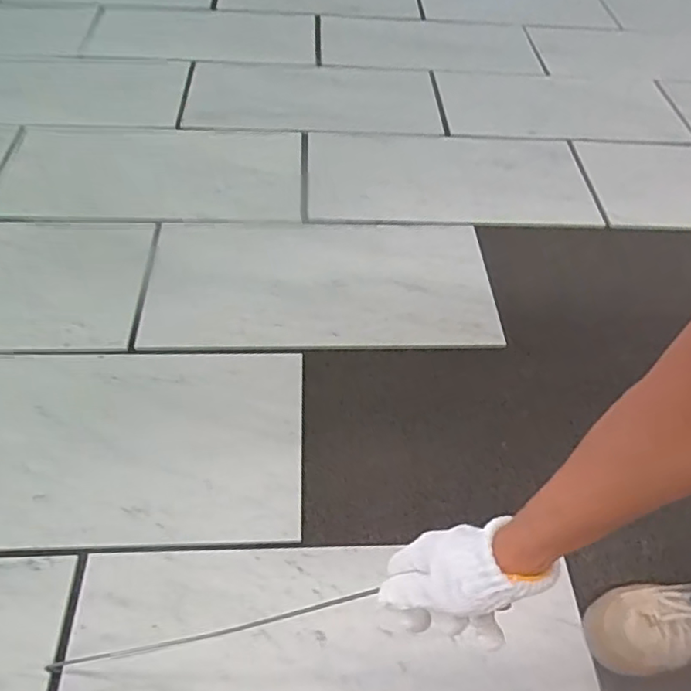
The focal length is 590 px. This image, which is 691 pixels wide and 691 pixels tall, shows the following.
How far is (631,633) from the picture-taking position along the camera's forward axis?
67.1 cm

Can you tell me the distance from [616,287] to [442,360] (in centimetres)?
45.5

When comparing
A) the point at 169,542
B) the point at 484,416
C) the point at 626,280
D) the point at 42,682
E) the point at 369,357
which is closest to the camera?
the point at 42,682

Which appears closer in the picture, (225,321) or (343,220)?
(225,321)

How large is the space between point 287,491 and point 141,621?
0.234 m

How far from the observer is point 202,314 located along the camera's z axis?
1010mm

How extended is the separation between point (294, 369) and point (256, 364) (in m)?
0.060

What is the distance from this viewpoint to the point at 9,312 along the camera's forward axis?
1.014m

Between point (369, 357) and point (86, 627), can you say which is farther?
point (369, 357)

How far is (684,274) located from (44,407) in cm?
115.7

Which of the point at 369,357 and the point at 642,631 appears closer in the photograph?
the point at 642,631

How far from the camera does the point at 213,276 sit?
1102mm

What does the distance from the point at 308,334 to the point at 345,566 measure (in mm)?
388

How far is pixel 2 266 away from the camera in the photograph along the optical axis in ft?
3.524

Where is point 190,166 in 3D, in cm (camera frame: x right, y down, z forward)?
(-34.1, -39.4, 130.1)

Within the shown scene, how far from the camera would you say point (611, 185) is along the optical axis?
1.335 metres

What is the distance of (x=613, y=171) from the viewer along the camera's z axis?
1333mm

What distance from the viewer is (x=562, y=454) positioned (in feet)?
2.572

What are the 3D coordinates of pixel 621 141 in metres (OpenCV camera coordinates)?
(0.628, -0.464, 1.346)

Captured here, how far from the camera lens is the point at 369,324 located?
1008 mm

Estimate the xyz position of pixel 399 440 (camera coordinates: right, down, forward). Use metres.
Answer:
(0.079, 0.139, 0.859)

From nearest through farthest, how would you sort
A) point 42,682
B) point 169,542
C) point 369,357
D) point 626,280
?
point 42,682, point 169,542, point 369,357, point 626,280

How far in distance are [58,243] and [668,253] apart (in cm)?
119.5
